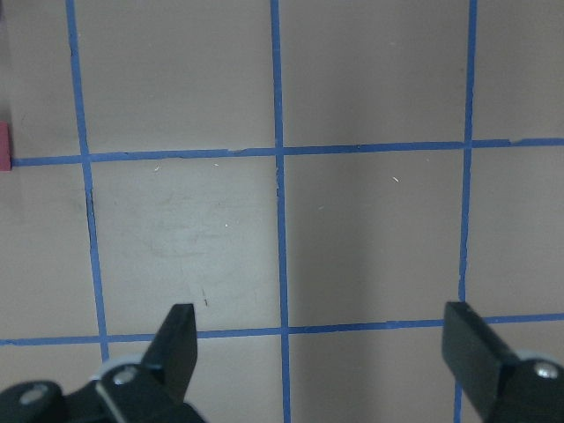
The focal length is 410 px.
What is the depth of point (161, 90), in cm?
50.3
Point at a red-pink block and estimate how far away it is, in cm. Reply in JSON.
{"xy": [4, 146], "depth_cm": 49.9}
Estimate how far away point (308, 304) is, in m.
0.554
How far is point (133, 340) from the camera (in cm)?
55.3
